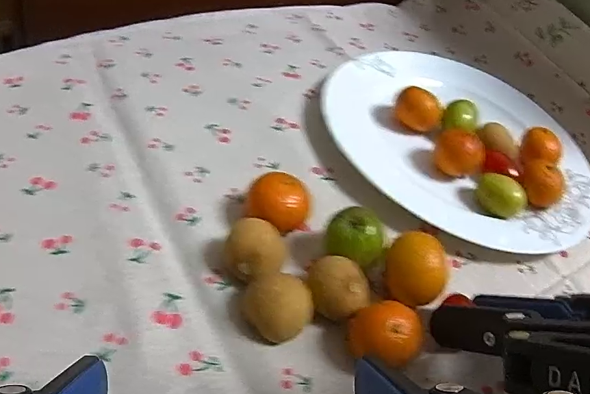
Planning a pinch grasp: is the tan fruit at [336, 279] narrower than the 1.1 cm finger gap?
no

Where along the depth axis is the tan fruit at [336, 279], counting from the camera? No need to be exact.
That's 21 cm.

